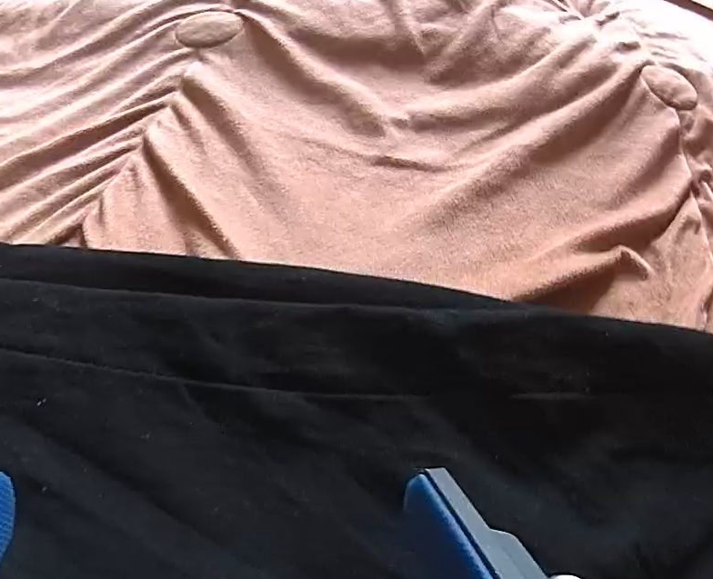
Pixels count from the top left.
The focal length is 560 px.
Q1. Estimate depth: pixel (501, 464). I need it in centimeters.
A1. The depth is 25.2 centimeters.

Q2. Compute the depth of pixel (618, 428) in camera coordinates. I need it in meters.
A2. It's roughly 0.253 meters from the lens.

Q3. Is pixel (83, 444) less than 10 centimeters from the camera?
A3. nope

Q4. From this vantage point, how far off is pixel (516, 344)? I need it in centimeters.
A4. Estimated at 26.2 centimeters.

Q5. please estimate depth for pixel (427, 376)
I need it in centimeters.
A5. Looks like 26.7 centimeters.

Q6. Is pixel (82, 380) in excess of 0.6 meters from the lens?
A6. nope

